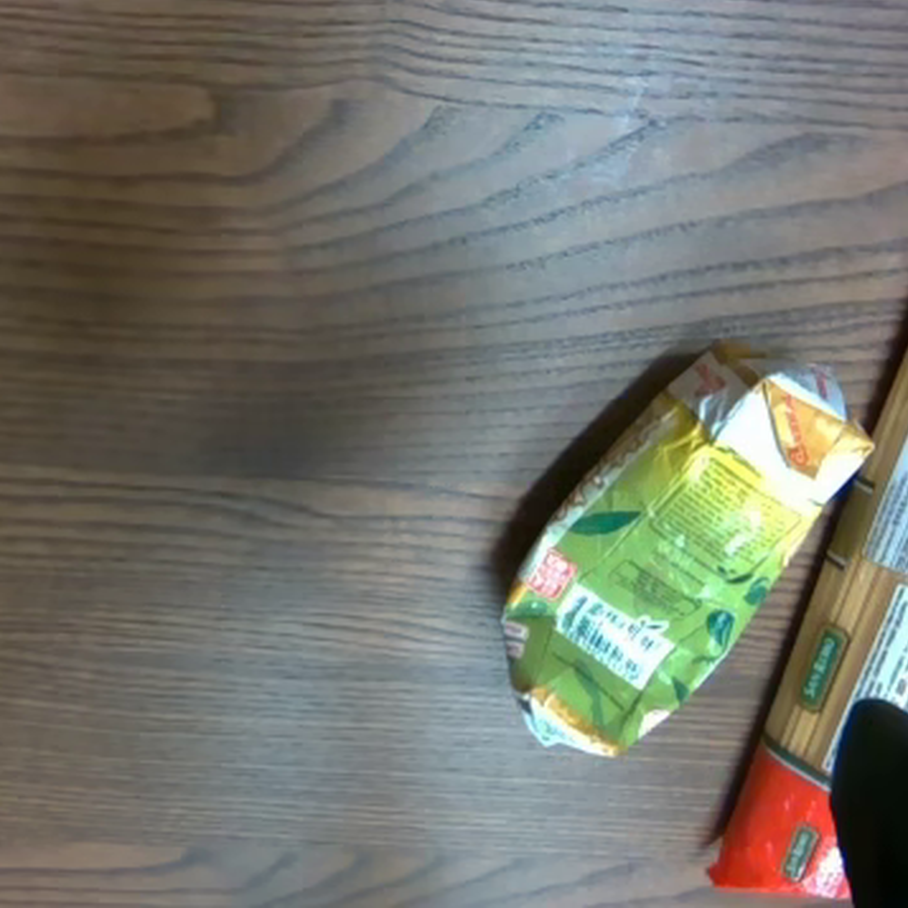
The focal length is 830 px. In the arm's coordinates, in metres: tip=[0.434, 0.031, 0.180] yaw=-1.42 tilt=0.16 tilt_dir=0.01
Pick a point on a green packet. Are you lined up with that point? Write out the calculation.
Green packet: at (680, 525)
Where the gripper would land: (374, 385)
Gap right in the picture ≈ 0.090 m
Gap up in the picture ≈ -0.031 m
Picture right, in the arm's axes = (cos(yaw), sin(yaw)) = (cos(-1.42), sin(-1.42)) = (0.150, -0.989)
Picture up, in the arm's axes = (-sin(yaw), cos(yaw)) = (0.989, 0.150)
Move = gap right × picture right + gap up × picture up = 0.090 × (0.150, -0.989) + (-0.031) × (0.989, 0.150) = (-0.017, -0.094) m
New position = tip + move = (0.434, 0.031) + (-0.017, -0.094) = (0.417, -0.063) m
Distance to move = √((-0.017)² + (-0.094)²) = 0.096 m
Lined up (within 0.02 m)? 0.096 ≥ 0.02, so no
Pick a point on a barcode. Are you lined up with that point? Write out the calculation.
Barcode: at (624, 642)
Where the gripper would land: (374, 385)
Gap right in the picture ≈ 0.080 m
Gap up in the picture ≈ -0.074 m
Picture right, in the arm's axes = (cos(yaw), sin(yaw)) = (cos(-1.42), sin(-1.42)) = (0.150, -0.989)
Picture up, in the arm's axes = (-sin(yaw), cos(yaw)) = (0.989, 0.150)
Move = gap right × picture right + gap up × picture up = 0.080 × (0.150, -0.989) + (-0.074) × (0.989, 0.150) = (-0.061, -0.090) m
New position = tip + move = (0.434, 0.031) + (-0.061, -0.090) = (0.373, -0.059) m
Distance to move = √((-0.061)² + (-0.090)²) = 0.109 m
Lined up (within 0.02 m)? 0.109 ≥ 0.02, so no
